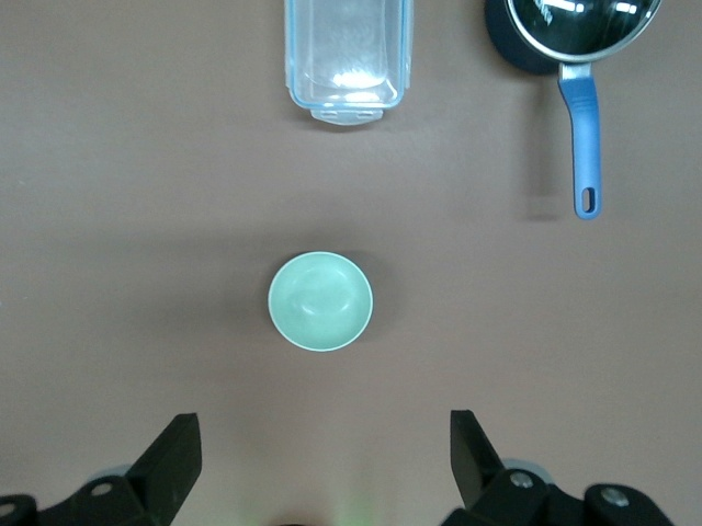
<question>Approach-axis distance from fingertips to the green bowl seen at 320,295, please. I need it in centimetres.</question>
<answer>42 cm</answer>
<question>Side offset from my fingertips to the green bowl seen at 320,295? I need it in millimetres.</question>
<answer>30 mm to the left</answer>
